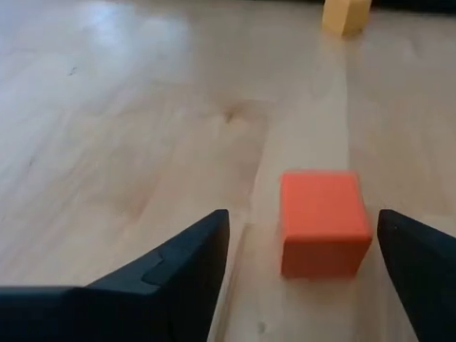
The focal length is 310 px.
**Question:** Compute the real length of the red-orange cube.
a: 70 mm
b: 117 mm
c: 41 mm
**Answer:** c: 41 mm

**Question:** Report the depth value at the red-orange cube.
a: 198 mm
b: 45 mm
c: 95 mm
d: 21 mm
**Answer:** c: 95 mm

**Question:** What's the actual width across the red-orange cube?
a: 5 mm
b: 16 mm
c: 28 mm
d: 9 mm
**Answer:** c: 28 mm

